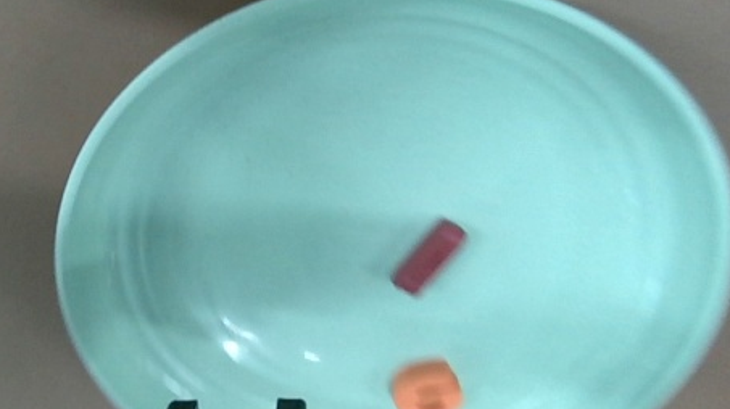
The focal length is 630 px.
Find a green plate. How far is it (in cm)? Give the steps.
Position in the image: (318, 163)
Endpoints: (83, 146), (723, 316)
Apparent size = √((723 − 83)² + (316 − 146)²) = 662 px
True size ≈ 18.9 cm
Depth = focal length × true size ÷ apparent size = 630 × 18.9 ÷ 662 = 18.0 cm
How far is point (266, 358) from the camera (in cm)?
22.6
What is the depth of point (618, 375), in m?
0.204
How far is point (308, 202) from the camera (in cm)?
19.5
